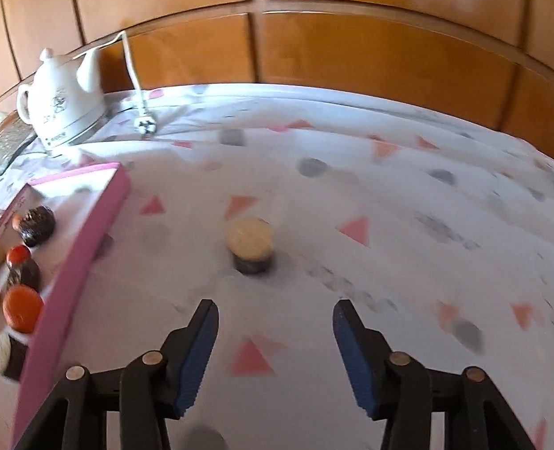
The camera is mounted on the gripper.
How far does pixel (481, 190) lie from the point of view of this shot, in inches? Format: JSON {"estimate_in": 9.0}
Compare the depth of pixel (313, 74) and pixel (360, 41). Which is farther? Format: JSON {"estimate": "pixel (313, 74)"}
What's the difference between how far pixel (185, 73) is and how far pixel (202, 403) is from the camera, in inches? Format: JSON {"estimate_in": 10.3}
How far is pixel (481, 190) to pixel (202, 403), in inches? Format: JSON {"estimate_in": 12.2}
